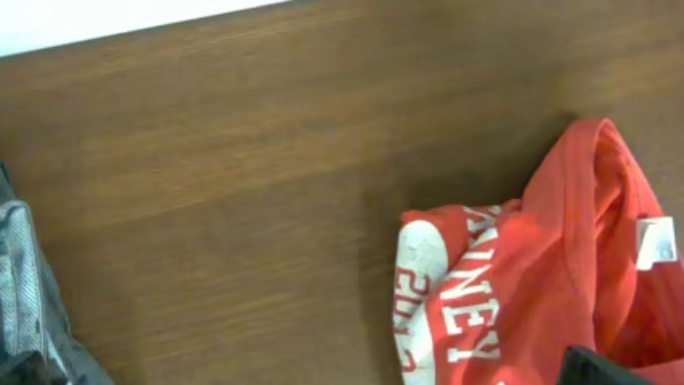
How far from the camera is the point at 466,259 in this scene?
36.9 centimetres

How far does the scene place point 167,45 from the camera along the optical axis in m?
0.41

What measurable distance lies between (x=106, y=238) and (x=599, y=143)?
38.1 cm

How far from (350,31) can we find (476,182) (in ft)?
0.54

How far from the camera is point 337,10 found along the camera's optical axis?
444 mm

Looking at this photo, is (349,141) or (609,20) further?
(609,20)

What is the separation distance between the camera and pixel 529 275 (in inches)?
14.84

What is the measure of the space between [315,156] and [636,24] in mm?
331

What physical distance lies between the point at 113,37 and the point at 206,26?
0.07 meters

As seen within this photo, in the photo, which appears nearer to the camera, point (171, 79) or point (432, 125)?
point (171, 79)

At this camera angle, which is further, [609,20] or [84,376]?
[609,20]

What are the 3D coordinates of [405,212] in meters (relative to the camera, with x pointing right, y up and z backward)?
(0.046, -0.015, -0.391)

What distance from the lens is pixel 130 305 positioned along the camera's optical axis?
364 mm

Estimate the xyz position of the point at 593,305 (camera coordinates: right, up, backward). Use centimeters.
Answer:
(17.3, -7.8, -36.9)

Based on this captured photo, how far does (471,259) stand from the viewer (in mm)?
369

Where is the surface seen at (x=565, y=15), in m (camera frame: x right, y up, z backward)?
(0.203, 0.161, -0.486)

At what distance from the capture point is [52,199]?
36.9 centimetres

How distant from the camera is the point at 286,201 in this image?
40.1 centimetres

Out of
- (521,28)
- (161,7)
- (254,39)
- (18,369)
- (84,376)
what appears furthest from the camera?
(521,28)

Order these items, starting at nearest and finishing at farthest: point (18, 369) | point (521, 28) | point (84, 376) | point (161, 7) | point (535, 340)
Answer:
point (18, 369), point (84, 376), point (535, 340), point (161, 7), point (521, 28)

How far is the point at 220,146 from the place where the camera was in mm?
400

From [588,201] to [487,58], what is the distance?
0.15 meters

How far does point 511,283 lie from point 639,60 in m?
0.27
